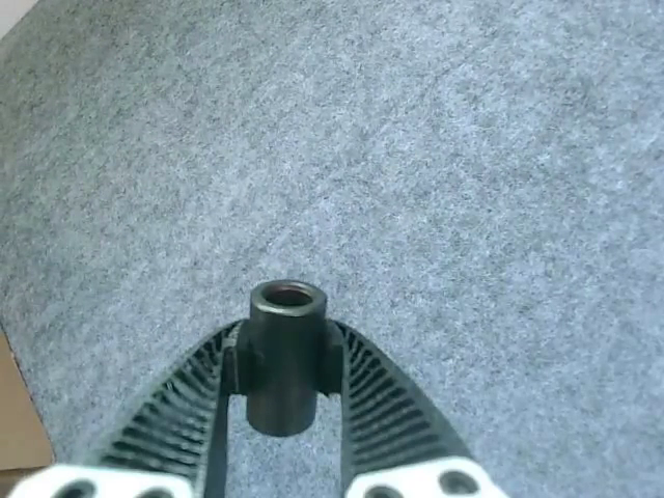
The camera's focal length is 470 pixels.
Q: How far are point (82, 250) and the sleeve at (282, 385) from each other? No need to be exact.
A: 0.18 m
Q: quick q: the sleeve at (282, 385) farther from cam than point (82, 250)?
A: no
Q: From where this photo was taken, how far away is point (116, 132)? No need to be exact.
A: 0.27 m
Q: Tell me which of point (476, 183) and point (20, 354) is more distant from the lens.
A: point (20, 354)
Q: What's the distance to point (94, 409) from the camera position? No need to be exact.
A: 0.21 m
